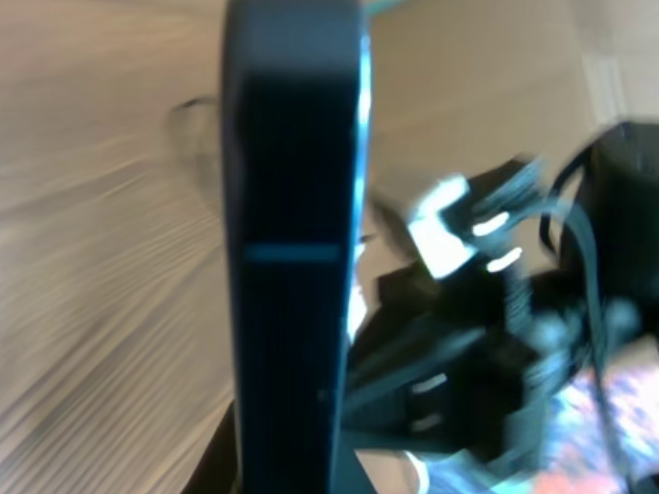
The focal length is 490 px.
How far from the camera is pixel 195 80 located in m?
0.532

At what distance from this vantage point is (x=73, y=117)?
36.2cm

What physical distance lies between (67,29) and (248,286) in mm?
426

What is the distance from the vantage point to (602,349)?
0.803 feet

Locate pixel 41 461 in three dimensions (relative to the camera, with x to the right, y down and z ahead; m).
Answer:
(-0.172, 0.128, 0.278)

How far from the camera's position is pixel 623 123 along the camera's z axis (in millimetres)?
237

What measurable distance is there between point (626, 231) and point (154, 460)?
13.17 inches

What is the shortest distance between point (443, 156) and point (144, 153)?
68.0 cm

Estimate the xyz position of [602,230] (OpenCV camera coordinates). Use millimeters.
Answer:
(124, -8, 233)

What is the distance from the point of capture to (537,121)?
910mm

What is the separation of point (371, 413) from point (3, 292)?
22.8cm

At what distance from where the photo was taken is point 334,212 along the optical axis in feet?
0.154

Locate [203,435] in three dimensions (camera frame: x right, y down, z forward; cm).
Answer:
(-10.7, 16.0, 40.7)

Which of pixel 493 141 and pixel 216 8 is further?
pixel 493 141

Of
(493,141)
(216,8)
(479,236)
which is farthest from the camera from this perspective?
(493,141)

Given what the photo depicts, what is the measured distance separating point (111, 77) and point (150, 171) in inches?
3.37

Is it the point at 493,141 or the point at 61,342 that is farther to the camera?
the point at 493,141

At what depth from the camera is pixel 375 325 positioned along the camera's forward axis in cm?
23.1

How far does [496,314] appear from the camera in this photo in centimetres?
21.7

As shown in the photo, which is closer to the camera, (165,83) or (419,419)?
(419,419)

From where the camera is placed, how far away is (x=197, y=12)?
567 millimetres

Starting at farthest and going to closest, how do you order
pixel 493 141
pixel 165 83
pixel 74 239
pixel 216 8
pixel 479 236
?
pixel 493 141
pixel 216 8
pixel 165 83
pixel 74 239
pixel 479 236
